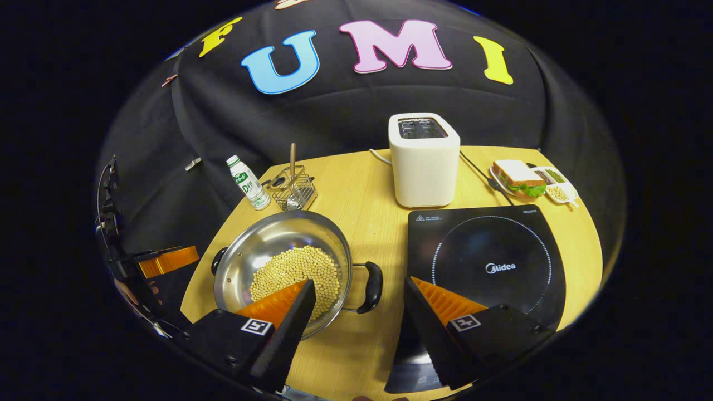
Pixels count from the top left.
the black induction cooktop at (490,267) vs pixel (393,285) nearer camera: The black induction cooktop at (490,267).
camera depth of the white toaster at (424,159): 28.1 centimeters.
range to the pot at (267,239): 34.8 centimeters.
